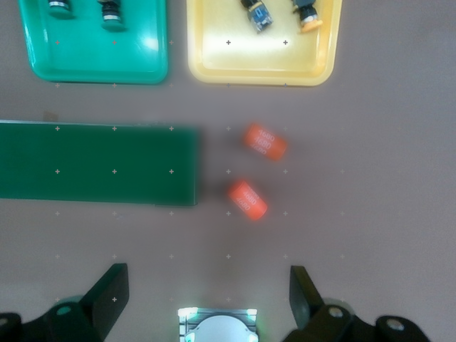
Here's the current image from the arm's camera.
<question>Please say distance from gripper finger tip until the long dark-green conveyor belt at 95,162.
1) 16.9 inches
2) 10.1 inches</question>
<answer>1</answer>
